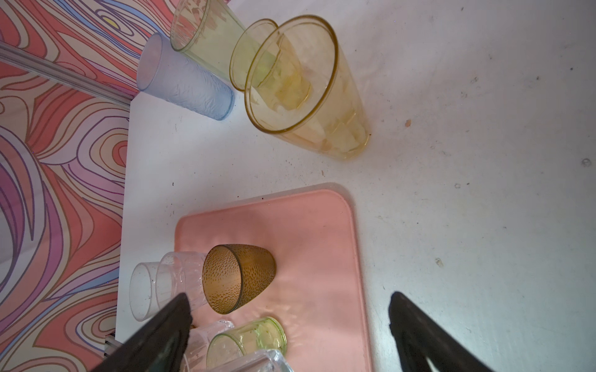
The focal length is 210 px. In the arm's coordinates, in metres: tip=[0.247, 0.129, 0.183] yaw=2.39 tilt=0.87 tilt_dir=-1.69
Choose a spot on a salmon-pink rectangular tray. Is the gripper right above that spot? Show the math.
Salmon-pink rectangular tray: at (301, 225)
Going straight down, the gripper lands at: (372, 259)
Error right in the picture ≈ -0.089 m
Error up in the picture ≈ 0.036 m
Picture right, in the arm's axes = (cos(yaw), sin(yaw)) = (cos(2.39), sin(2.39)) = (-0.731, 0.683)
Picture up, in the arm's axes = (-sin(yaw), cos(yaw)) = (-0.683, -0.731)
Move = error right × picture right + error up × picture up = -0.089 × (-0.731, 0.683) + 0.036 × (-0.683, -0.731) = (0.040, -0.087) m
Goal = tip + move = (0.247, 0.129) + (0.040, -0.087) = (0.287, 0.042) m
Length of the move = √(0.040² + (-0.087)²) = 0.096 m
Lined up (within 0.02 m)? 0.096 ≥ 0.02, so no
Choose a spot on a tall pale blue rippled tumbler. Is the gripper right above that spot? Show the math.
Tall pale blue rippled tumbler: at (170, 76)
Going straight down, the gripper lands at: (372, 259)
Error right in the picture ≈ -0.230 m
Error up in the picture ≈ 0.236 m
Picture right, in the arm's axes = (cos(yaw), sin(yaw)) = (cos(2.39), sin(2.39)) = (-0.731, 0.683)
Picture up, in the arm's axes = (-sin(yaw), cos(yaw)) = (-0.683, -0.731)
Move = error right × picture right + error up × picture up = -0.230 × (-0.731, 0.683) + 0.236 × (-0.683, -0.731) = (0.007, -0.330) m
Goal = tip + move = (0.247, 0.129) + (0.007, -0.330) = (0.254, -0.201) m
Length of the move = √(0.007² + (-0.330)²) = 0.330 m
Lined up (within 0.02 m)? 0.330 ≥ 0.02, so no
